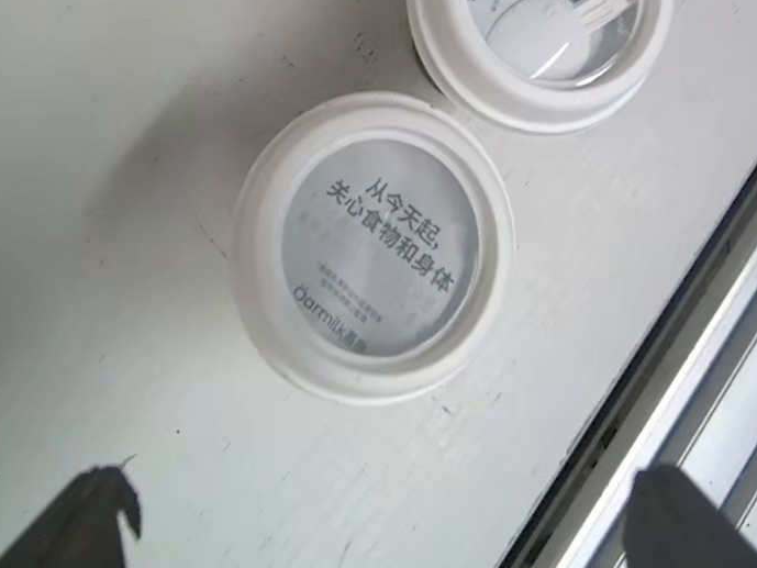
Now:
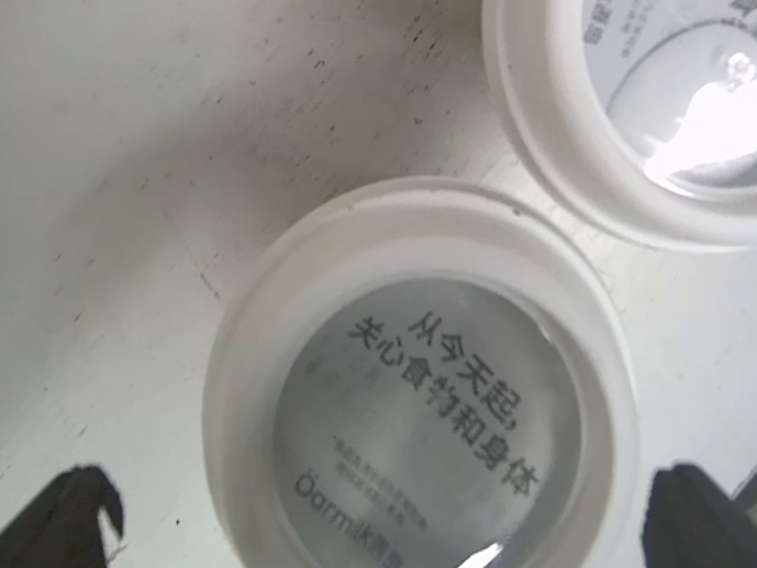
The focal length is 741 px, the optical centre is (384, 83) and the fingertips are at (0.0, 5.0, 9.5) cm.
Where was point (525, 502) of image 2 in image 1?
[446, 295]
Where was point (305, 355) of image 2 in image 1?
[297, 204]
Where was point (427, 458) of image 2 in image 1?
[381, 273]
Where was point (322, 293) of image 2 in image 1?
[304, 155]
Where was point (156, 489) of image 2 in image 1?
[161, 406]
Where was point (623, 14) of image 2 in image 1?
out of view
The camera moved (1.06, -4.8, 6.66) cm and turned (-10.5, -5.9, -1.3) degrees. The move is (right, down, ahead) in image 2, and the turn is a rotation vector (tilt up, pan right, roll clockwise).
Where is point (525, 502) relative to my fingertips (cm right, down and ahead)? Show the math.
Same point in image 1: (446, 295)
Lens distortion: small
Corrected for the turn = (446, 295) rotated by (10.5, 5.9, 1.3) degrees = (517, 158)
Shift in y = 158 - 502 = -344 px
Pixels from centre = 158 - 83 = 75 px
Depth = (focal length * move down - pixels from centre * move ahead) / shift = (741 * (-4.8) - 75 * 6.66) / (-344) = (-3556.8 - 499.5) / (-344) = -4056.3 / (-344) = 11.8 cm
Right of the camera ~ 2.3 cm
Down from the camera ~ 6.3 cm
Offset = (right, down, depth) - fingertips = (2.3, 6.3, 11.8) - (0.0, 5.0, 9.5) = (2.3, 1.3, 2.3) cm
Is that point where the fingertips would close? no
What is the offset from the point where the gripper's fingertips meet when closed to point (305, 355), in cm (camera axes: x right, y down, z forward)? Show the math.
Same point in image 1: (297, 204)
Lens distortion: small
Corrected for the turn = (297, 204) rotated by (10.5, 5.9, 1.3) degrees = (373, 66)
Shift in y = 66 - 355 = -289 px
Pixels from centre = 66 - 83 = -17 px
Depth = (focal length * move down - pixels from centre * move ahead) / shift = (741 * (-4.8) - (-17) * 6.66) / (-289) = (-3556.8 - (-113.22)) / (-289) = -3443.58 / (-289) = 11.9 cm
Right of the camera ~ -1.3 cm
Down from the camera ~ 4.1 cm
Offset = (right, down, depth) - fingertips = (-1.3, 4.1, 11.9) - (0.0, 5.0, 9.5) = (-1.3, -0.9, 2.4) cm
Is that point where the fingertips would close? no
